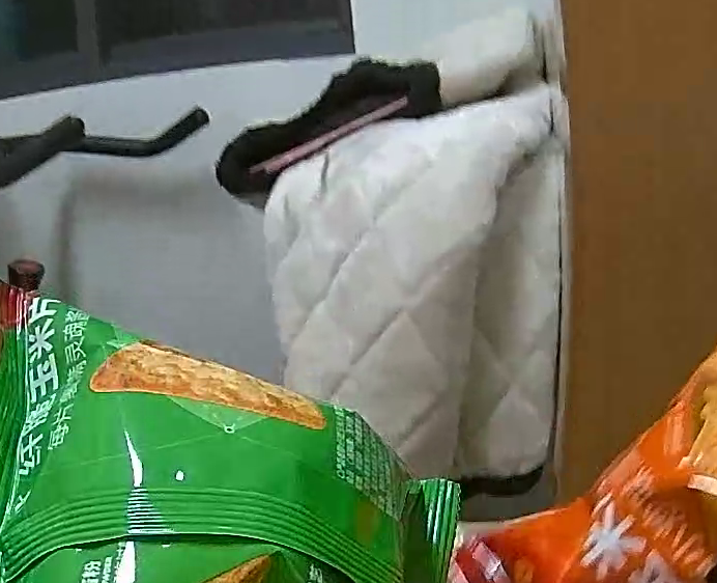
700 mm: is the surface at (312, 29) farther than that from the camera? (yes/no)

yes

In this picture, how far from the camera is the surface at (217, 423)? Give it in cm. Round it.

12 cm

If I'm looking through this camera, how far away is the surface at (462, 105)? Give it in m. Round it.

0.78 m

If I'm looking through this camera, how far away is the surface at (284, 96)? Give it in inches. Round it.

45 in

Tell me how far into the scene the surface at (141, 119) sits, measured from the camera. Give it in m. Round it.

1.19 m

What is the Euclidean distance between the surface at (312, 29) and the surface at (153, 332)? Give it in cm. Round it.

57 cm

